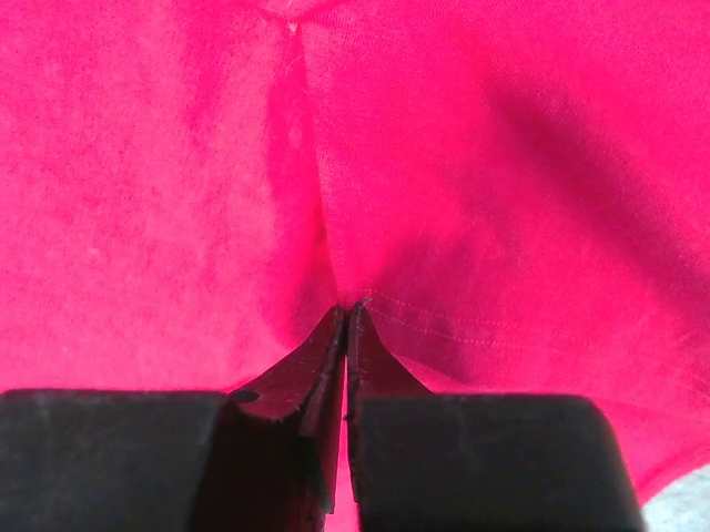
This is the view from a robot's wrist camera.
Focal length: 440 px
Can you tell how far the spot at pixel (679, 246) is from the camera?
14.2 centimeters
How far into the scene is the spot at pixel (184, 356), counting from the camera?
15.9 centimeters
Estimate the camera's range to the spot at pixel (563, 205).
13.7 centimeters
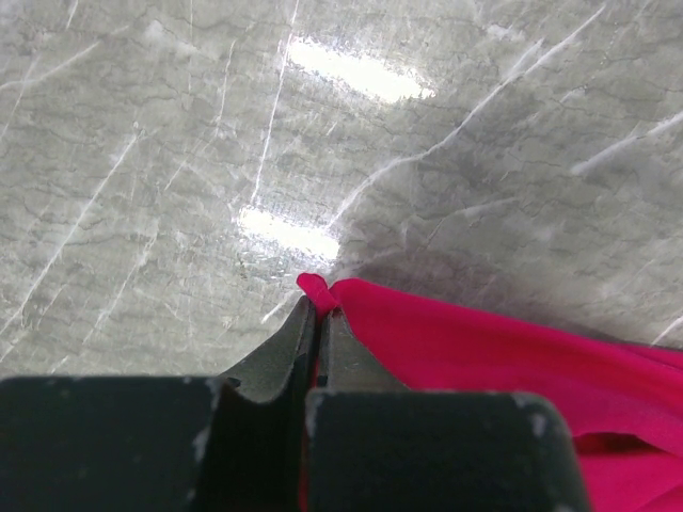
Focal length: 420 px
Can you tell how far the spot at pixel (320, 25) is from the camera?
16.1 centimeters
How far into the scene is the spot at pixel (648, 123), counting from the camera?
15.4 centimeters
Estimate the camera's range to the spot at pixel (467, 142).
16.5 centimeters
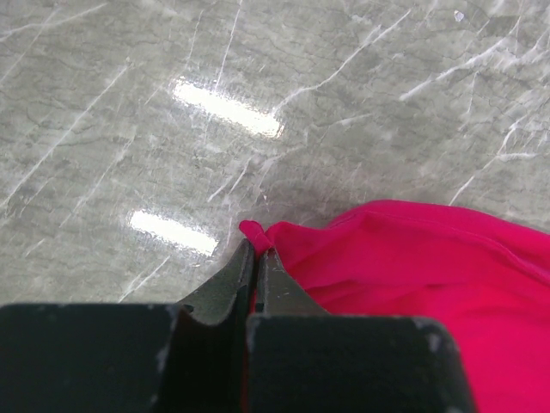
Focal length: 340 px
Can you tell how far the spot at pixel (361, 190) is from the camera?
23.9 centimeters
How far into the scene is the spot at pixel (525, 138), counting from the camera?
23.9 centimeters
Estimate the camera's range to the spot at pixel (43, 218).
23.1 centimeters
